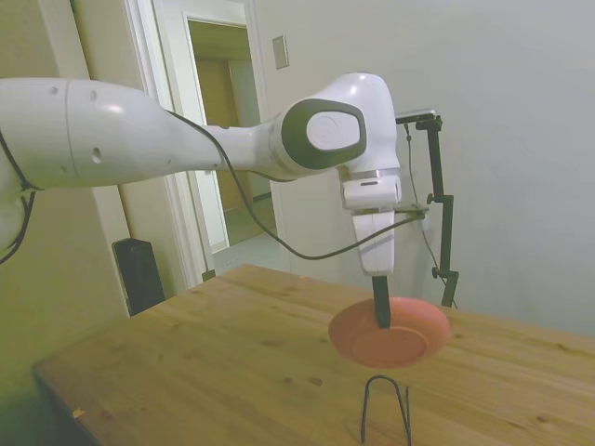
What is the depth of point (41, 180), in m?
0.35
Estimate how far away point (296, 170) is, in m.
0.46
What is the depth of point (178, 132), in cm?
44.3
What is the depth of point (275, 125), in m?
0.46
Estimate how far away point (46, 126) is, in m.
0.33
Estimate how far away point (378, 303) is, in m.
0.52
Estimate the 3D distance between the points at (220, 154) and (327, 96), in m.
0.17
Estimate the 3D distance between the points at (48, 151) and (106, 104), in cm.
6.8
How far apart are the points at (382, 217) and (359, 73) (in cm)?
18.9
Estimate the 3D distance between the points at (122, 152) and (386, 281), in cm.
36.5
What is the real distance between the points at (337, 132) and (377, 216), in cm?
11.0
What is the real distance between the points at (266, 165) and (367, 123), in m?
0.15
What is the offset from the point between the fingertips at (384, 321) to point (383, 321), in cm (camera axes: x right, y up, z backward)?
-0.3, 0.2, 0.8
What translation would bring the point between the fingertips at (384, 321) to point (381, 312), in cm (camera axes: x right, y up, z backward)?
-0.7, 1.5, 1.1
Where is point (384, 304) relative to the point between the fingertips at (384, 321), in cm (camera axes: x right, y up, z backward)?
-0.4, 2.8, 1.6
